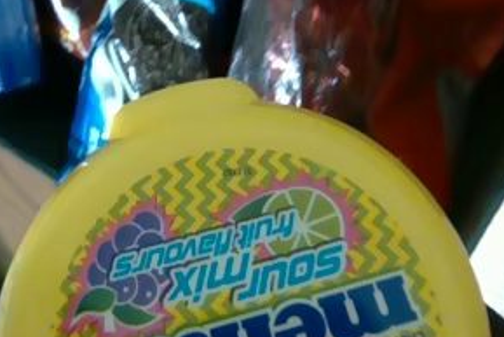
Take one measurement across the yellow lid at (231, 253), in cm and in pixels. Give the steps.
Real size: about 5.5 cm
Endpoints: (18, 253), (464, 253)
Size in pixels = 464 - 18 = 446 px
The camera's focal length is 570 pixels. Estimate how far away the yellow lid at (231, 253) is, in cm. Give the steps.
Depth = focal length * real size / size in pixels = 570 * 5.5 / 446 = 7.0 cm
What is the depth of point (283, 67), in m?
0.147
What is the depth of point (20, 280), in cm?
6.9
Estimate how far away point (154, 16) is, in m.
0.149
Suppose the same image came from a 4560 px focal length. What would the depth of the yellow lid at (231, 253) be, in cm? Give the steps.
Depth = focal length * real size / size in pixels = 4560 * 5.5 / 446 = 56.2 cm
